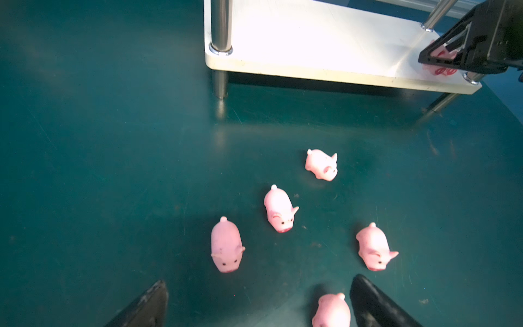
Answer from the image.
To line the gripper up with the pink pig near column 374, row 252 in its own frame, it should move 13.3 cm right and 7.1 cm down.
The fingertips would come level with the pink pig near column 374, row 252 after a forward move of 8.5 cm.
